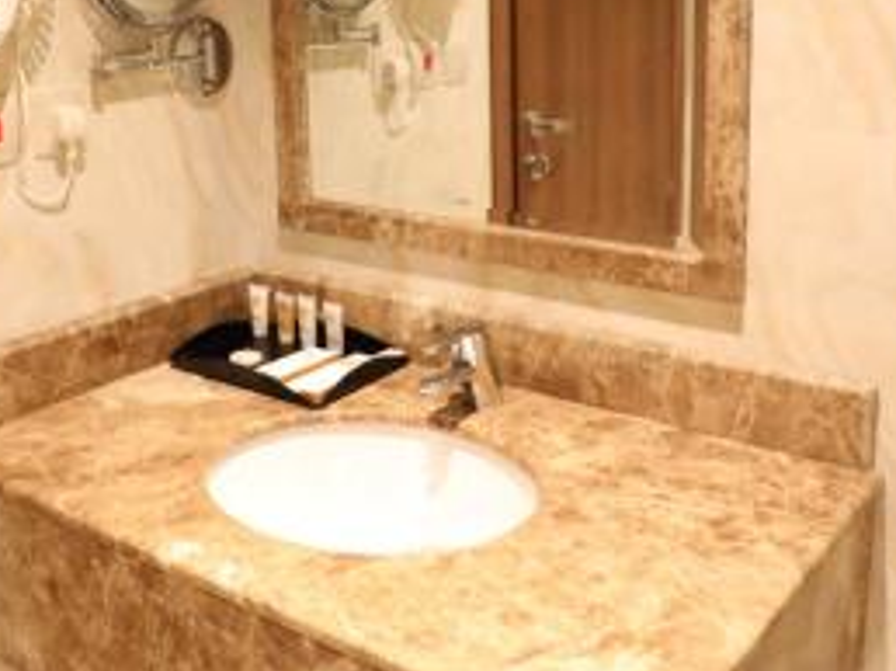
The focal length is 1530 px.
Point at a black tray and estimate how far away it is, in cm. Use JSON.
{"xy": [241, 377], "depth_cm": 183.6}
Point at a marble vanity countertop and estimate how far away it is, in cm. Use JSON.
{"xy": [501, 606], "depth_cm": 135.0}
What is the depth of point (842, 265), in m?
1.57
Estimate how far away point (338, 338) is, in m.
1.90
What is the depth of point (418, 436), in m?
1.71
